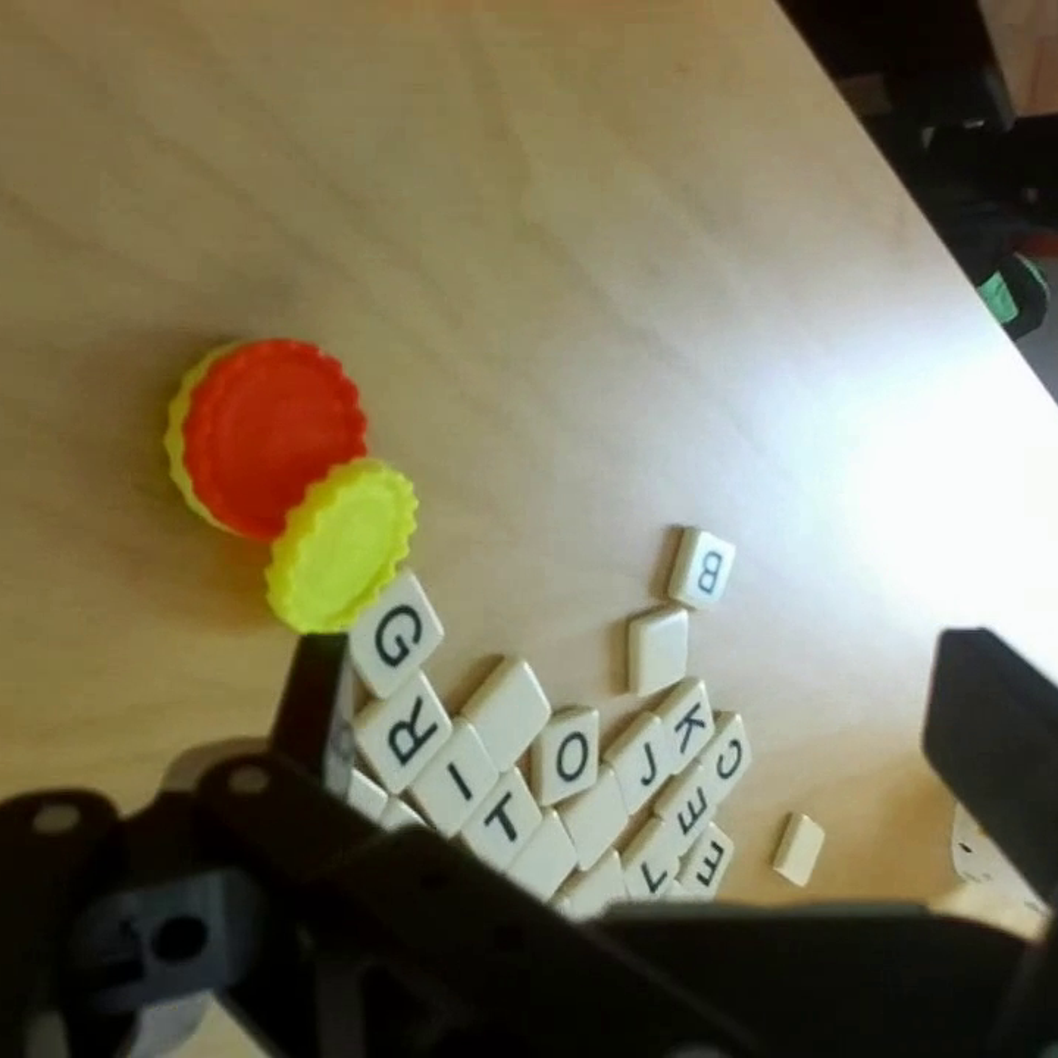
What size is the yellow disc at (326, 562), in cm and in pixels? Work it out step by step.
Actual size ~ 3.1 cm
Edges: (280, 616), (402, 475)
Apparent size = sqrt((402 - 280)**2 + (616 - 475)**2) = 186 px
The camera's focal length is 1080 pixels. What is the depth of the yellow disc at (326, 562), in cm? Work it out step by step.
Distance = focal length * actual size / apparent size = 1080 * 3.1 / 186 = 18.0 cm
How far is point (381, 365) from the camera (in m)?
0.192
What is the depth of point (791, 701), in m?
0.311
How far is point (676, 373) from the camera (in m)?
0.251
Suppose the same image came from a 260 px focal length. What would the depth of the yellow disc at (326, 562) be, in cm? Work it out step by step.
Distance = focal length * actual size / apparent size = 260 * 3.1 / 186 = 4.3 cm
